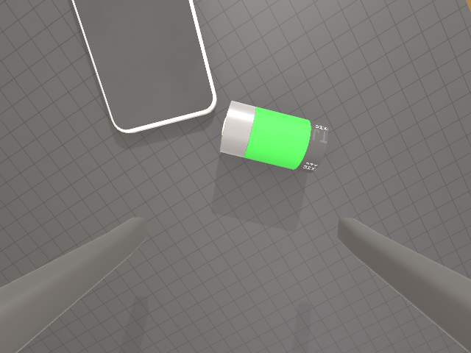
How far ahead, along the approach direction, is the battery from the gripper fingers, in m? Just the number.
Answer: 0.011
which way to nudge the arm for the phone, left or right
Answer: left
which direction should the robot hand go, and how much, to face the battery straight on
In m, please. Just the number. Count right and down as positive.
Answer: [0.019, -0.051]
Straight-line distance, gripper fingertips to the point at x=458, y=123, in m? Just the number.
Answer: 0.175
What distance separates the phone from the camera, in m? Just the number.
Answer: 0.140
